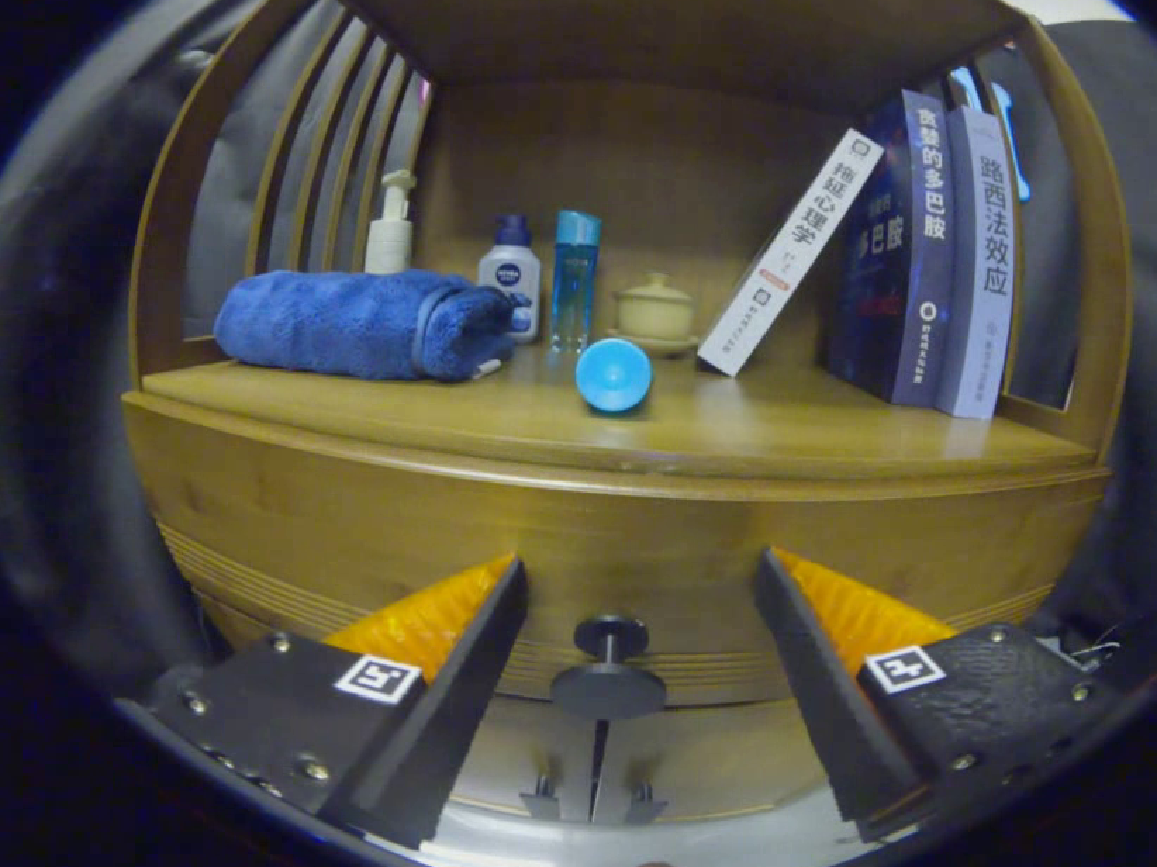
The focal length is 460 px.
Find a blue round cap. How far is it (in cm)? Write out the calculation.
Position in the image: (614, 375)
Endpoints: (574, 376), (652, 376)
Apparent size = 652 − 574 = 78 px
True size ≈ 3.1 cm
Distance = focal length × true size ÷ apparent size = 460 × 3.1 ÷ 78 = 18.3 cm
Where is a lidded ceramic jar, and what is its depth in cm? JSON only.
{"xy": [655, 311], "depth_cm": 39.1}
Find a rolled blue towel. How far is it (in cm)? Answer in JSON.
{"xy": [363, 324], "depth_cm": 20.1}
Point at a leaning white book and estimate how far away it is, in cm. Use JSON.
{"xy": [788, 254], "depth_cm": 31.1}
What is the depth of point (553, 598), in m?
0.14
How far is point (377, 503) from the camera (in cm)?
13.9
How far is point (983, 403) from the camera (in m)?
0.24
